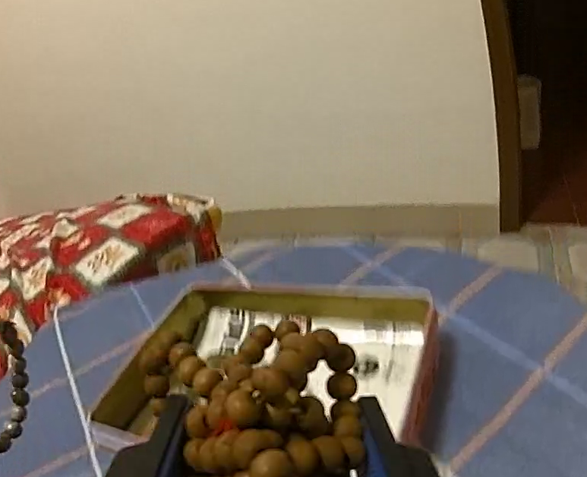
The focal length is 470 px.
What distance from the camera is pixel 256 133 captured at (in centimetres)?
150.5

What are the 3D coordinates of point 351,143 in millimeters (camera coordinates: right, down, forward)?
(182, -296, 1425)

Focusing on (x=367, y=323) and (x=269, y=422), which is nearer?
(x=269, y=422)

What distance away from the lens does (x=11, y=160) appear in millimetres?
1937

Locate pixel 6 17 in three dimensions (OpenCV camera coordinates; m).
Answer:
(-1.143, -0.947, 1.488)

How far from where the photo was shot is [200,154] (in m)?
1.619

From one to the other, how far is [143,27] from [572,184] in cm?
163.7

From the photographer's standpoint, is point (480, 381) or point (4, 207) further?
point (4, 207)

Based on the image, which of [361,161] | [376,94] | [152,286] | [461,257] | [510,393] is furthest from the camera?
[361,161]

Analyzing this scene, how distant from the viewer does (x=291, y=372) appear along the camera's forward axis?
107mm

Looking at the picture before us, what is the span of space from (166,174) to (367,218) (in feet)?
2.510

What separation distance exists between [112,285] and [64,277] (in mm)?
79

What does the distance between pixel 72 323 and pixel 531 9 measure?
2768 millimetres

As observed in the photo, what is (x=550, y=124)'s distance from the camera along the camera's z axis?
205.2cm

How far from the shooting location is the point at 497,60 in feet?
3.726

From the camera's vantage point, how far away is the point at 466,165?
1.345 meters

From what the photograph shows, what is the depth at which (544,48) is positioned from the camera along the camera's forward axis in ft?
7.487
